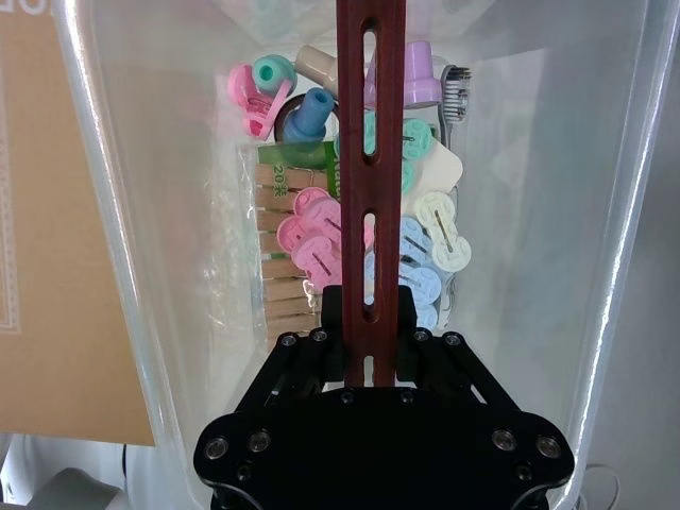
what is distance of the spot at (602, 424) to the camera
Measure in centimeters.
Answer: 106.1 centimeters
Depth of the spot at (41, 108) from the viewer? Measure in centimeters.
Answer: 43.1 centimeters
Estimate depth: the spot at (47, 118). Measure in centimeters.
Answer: 43.3 centimeters
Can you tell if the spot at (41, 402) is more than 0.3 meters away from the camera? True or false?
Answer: true
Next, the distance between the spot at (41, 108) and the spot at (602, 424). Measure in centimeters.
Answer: 131.3 centimeters
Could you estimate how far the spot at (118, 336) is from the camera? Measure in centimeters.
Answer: 48.3 centimeters
